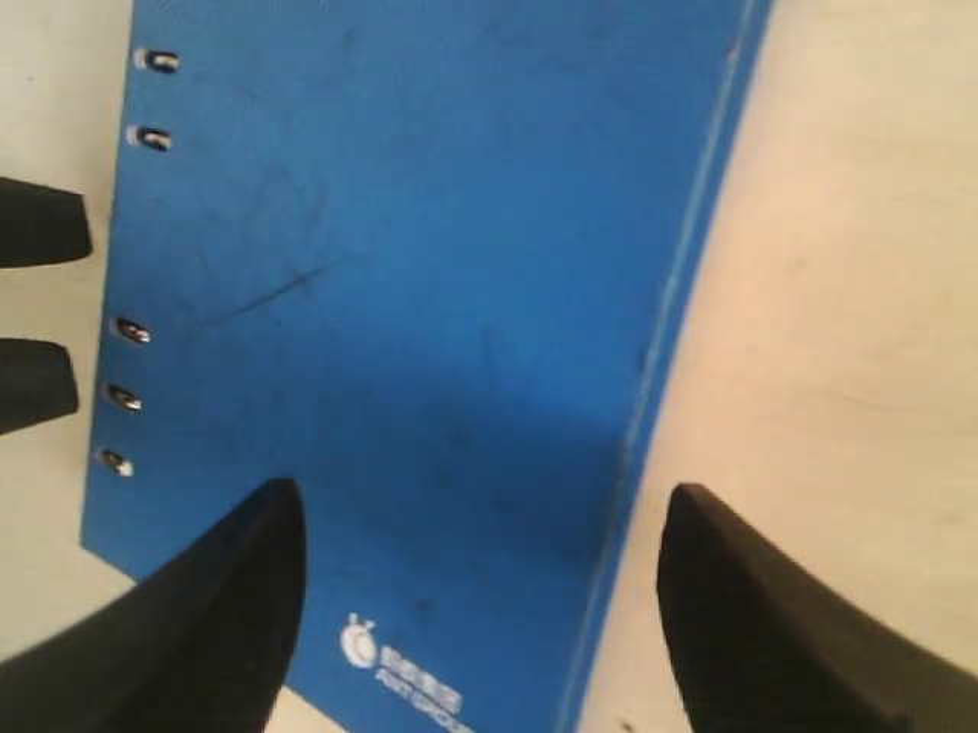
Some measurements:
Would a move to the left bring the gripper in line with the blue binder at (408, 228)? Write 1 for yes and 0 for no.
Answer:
1
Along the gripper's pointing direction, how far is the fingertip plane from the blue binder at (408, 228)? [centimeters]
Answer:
4.9cm.
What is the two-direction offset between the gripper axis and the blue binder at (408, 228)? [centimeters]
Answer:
1.5cm left; 3.9cm up.
